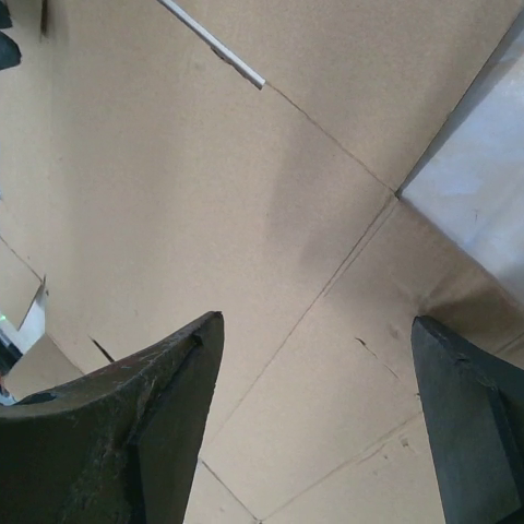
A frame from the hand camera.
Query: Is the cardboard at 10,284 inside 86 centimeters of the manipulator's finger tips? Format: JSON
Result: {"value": true}
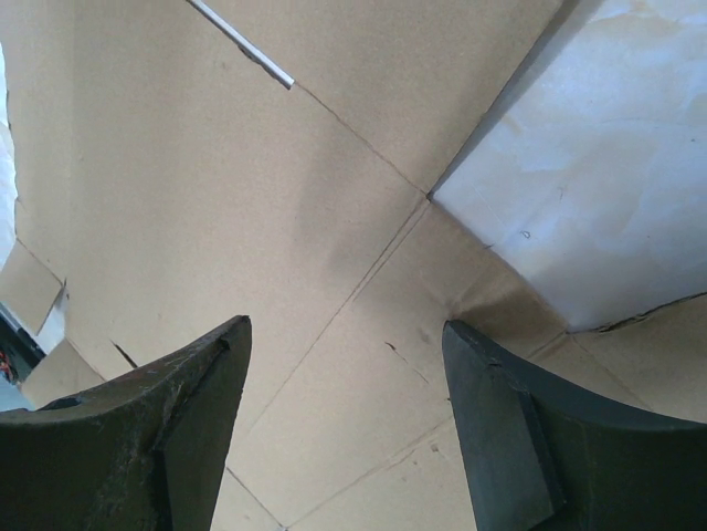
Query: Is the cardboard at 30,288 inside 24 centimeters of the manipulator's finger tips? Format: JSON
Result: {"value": false}
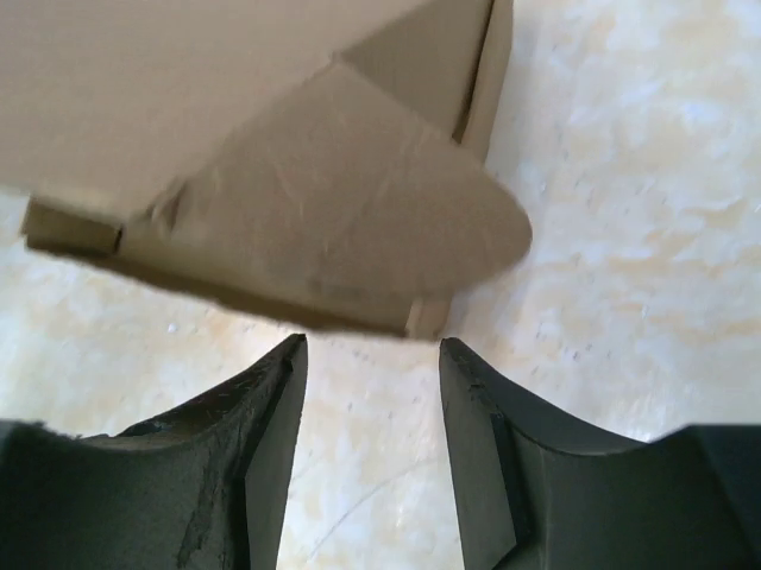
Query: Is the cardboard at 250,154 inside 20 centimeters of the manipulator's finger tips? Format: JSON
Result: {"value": true}
